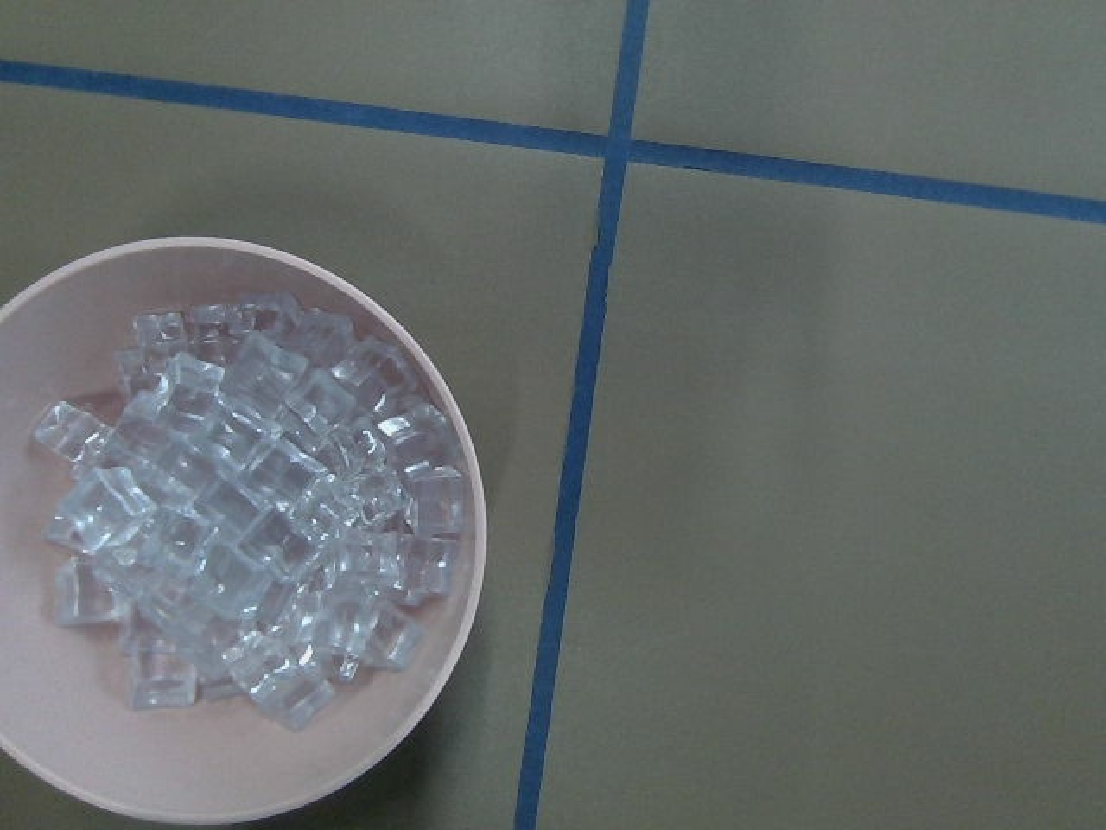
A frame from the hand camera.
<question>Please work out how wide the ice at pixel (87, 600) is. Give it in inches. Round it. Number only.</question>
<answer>1</answer>
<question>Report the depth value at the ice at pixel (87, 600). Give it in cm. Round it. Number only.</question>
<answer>32</answer>
